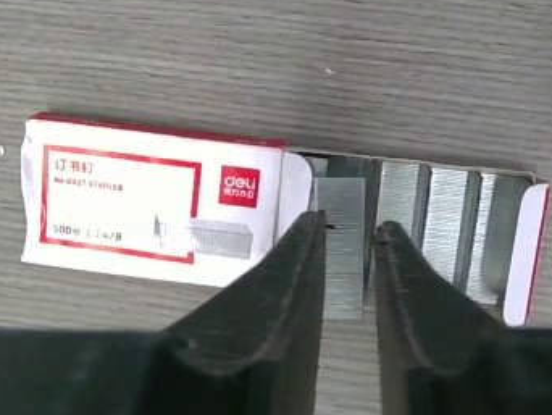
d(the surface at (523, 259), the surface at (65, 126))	12 cm.
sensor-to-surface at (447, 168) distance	16 cm.
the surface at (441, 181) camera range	16 cm.
